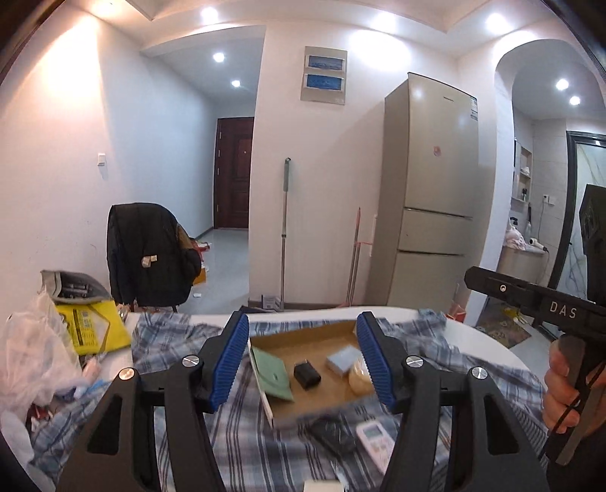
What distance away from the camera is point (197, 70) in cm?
199.4

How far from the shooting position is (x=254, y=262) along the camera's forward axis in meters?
1.745

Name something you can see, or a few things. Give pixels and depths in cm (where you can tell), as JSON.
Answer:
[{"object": "black jacket", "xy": [148, 253], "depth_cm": 118.6}, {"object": "fridge", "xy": [427, 196], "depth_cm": 114.0}, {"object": "yellow packet", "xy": [92, 327]}, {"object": "mop", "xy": [284, 227], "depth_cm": 164.9}]

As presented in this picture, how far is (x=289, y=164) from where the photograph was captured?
154.8 cm

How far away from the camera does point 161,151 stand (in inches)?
83.59

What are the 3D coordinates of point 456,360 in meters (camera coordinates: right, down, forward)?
(0.311, 0.211, 0.359)

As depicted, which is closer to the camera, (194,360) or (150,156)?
(194,360)

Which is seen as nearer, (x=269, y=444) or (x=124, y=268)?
(x=269, y=444)

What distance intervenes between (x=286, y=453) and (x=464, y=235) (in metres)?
1.496

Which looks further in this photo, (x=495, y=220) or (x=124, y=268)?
(x=495, y=220)

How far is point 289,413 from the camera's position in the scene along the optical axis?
292mm

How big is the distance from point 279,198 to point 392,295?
100.2 cm

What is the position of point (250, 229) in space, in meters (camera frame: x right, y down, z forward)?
(-0.383, -0.190, 1.671)

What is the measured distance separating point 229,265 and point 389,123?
229.1cm

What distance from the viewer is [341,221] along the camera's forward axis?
1.669m

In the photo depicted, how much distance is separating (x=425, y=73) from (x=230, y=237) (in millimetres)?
3627

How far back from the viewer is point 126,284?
1.149 m

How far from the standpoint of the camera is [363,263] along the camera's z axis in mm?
1791
